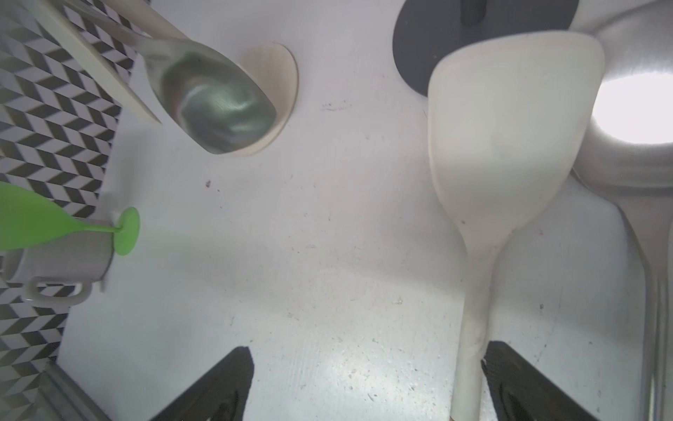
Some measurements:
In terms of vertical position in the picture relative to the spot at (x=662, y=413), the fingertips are further up.
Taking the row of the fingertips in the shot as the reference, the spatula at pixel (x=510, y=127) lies above it.
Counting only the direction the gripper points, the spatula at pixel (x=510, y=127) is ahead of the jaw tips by 10.8 cm.
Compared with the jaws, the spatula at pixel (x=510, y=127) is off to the right.
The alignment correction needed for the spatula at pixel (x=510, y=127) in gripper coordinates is 10.5 cm to the right and 6.8 cm up.
